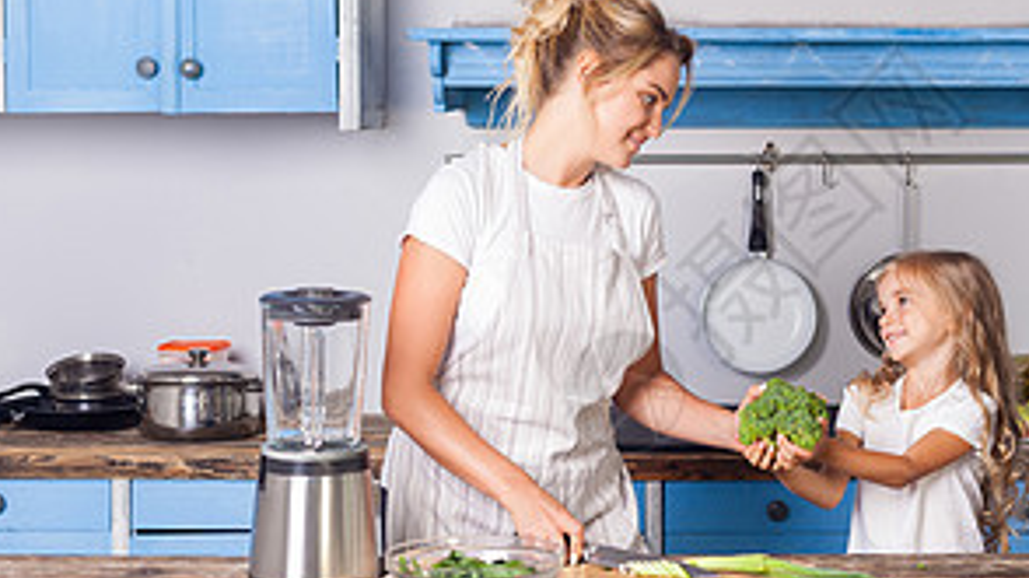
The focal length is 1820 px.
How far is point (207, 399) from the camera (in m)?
3.967
